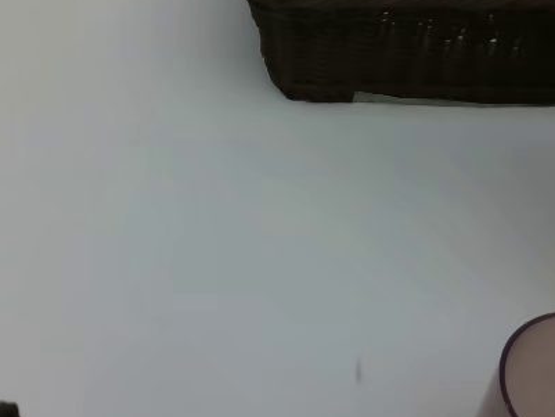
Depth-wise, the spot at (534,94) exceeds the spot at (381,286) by 93 millimetres.
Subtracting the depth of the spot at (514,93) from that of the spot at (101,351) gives -126 millimetres.
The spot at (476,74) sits 526 millimetres from the camera.
